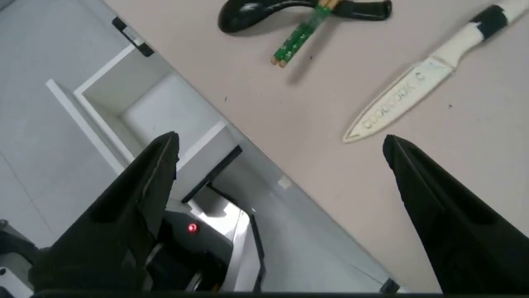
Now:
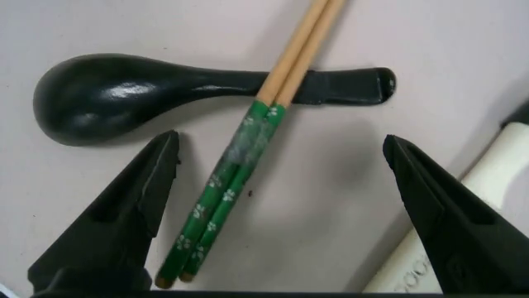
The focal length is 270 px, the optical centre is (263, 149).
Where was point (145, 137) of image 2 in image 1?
[254, 33]
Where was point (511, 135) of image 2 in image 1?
[468, 29]
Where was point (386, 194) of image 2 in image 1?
[387, 67]
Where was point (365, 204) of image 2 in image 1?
[374, 72]
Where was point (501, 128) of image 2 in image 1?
[466, 30]
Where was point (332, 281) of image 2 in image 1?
[351, 111]
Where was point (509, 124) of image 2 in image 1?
[469, 26]
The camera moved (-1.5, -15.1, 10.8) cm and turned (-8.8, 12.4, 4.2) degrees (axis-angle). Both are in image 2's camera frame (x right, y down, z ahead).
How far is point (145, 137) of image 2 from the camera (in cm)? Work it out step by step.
Match in image 1: (254, 33)
Lens distortion: small
With the camera's turn undone = (254, 33) rotated by (8.8, -12.4, -4.2) degrees = (179, -22)
Parallax in y = -22 - 137 = -159 px
Pixels from centre = -22 - 149 = -171 px
Depth = (focal length · move down - pixels from centre · move ahead) / parallax = (270 · (-15.1) - (-171) · 10.8) / (-159) = (-4077 - (-1846.8)) / (-159) = -2230.2 / (-159) = 14.0 cm
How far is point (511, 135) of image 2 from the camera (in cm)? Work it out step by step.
Match in image 1: (468, 29)
Lens distortion: small
With the camera's turn undone = (468, 29) rotated by (8.8, -12.4, -4.2) degrees = (390, -18)
Parallax in y = -18 - 135 = -153 px
Pixels from centre = -18 - 149 = -167 px
Depth = (focal length · move down - pixels from centre · move ahead) / parallax = (270 · (-15.1) - (-167) · 10.8) / (-153) = (-4077 - (-1803.6)) / (-153) = -2273.4 / (-153) = 14.9 cm
